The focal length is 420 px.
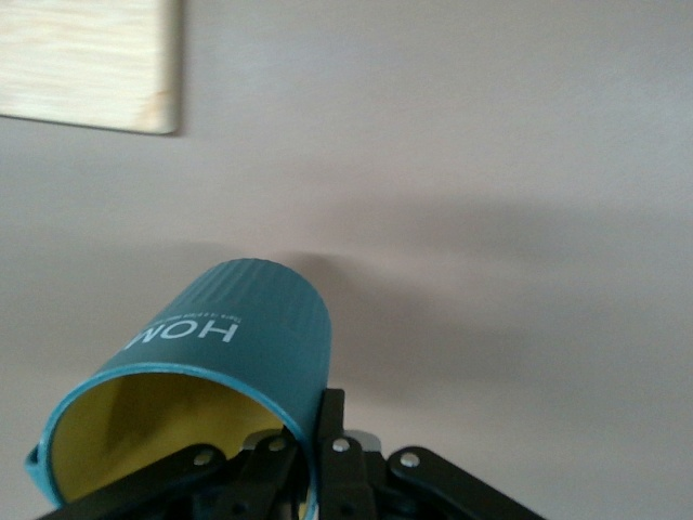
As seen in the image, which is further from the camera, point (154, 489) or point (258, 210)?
point (258, 210)

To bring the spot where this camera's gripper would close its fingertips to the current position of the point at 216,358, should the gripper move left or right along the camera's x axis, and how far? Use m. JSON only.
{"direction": "left", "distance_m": 0.027}

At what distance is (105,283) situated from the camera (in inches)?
10.66

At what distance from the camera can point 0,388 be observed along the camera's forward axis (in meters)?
0.294

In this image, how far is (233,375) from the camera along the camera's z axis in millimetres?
116

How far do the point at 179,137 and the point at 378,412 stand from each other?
218 mm

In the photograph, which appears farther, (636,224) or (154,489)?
(636,224)

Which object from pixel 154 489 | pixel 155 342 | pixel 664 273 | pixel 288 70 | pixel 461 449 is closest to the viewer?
pixel 154 489

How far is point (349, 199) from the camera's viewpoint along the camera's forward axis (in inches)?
9.87

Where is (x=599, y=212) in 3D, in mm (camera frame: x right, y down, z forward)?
(148, -29, 246)

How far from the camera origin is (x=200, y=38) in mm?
231

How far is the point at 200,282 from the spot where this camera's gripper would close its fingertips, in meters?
0.071

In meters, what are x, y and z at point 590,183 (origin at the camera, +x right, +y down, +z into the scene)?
(0.141, -0.045, 0.242)

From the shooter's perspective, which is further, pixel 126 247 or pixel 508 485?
pixel 508 485

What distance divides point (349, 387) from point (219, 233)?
0.132 meters

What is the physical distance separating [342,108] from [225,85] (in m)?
0.068

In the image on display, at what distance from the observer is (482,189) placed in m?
0.246

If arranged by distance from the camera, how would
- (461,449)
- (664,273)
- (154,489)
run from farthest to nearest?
(461,449), (664,273), (154,489)

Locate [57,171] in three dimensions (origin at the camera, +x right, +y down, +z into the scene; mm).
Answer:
(-178, -55, 253)

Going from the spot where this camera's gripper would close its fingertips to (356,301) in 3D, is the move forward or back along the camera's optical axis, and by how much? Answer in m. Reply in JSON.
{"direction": "forward", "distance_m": 0.104}

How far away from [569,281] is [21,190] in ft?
1.127

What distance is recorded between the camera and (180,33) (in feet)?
0.756

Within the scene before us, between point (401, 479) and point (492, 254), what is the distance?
179mm

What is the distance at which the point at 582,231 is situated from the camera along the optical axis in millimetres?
250

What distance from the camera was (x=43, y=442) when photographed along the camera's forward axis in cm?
12.3

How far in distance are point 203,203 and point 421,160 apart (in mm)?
134

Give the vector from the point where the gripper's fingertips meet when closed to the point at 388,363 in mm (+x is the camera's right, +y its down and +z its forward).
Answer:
(37, 8, 114)
